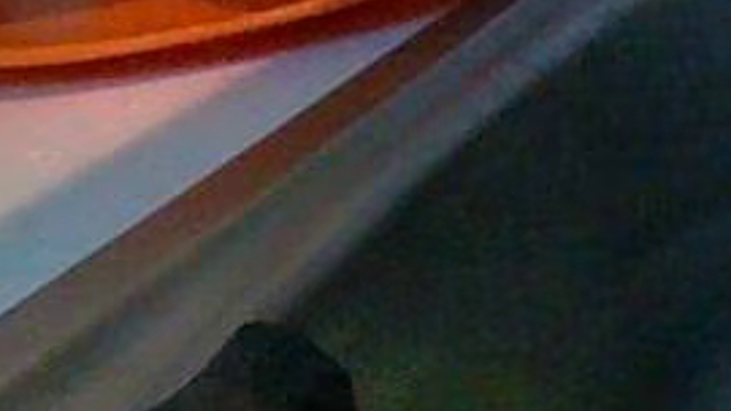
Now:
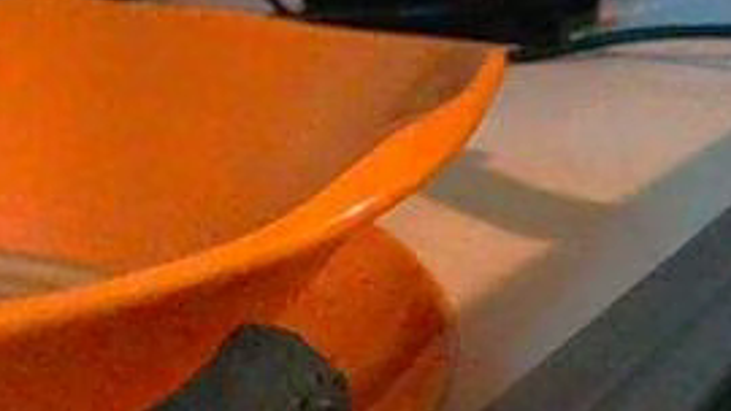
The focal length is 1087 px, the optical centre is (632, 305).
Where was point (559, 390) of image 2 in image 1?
[278, 170]
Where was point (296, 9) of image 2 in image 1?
out of view
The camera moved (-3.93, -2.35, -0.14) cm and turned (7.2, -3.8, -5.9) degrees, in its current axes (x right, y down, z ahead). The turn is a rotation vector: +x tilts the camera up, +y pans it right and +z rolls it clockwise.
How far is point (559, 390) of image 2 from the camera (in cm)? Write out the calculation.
In image 1: (278, 170)
Lens distortion: small
Corrected for the turn = (278, 170) rotated by (-7.2, 3.8, 5.9) degrees = (367, 277)
Shift in x = 367 - 559 = -192 px
Pixels from centre = 367 - 632 = -265 px
Depth = (focal length * move right - pixels from centre * move ahead) / shift = (1087 * (-3.93) - (-265) * (-0.14)) / (-192) = (-4271.91 - 37.1) / (-192) = -4309.01 / (-192) = 22.4 cm
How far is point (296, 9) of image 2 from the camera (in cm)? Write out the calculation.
In image 1: out of view, so can't triangulate
Depth: about 52.7 cm
